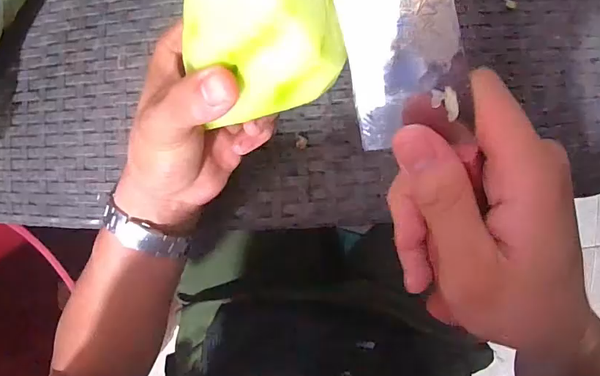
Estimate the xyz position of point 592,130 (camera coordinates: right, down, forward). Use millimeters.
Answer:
(240, -35, 310)

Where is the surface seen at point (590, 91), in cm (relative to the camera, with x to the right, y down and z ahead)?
(23.9, -6.5, 30.7)

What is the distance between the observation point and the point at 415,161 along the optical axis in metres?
0.167

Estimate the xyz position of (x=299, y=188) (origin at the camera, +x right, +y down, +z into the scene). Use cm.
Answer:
(0.0, 0.1, 32.8)

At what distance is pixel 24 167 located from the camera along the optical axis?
0.338m

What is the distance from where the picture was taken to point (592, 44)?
30.4 cm

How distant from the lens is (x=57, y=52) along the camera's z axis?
33.3 cm

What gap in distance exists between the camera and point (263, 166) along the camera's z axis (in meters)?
0.329

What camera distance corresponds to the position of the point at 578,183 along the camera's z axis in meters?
0.319

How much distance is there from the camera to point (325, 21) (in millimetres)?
163

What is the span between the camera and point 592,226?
99.0 centimetres

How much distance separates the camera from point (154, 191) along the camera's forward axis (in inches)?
9.83
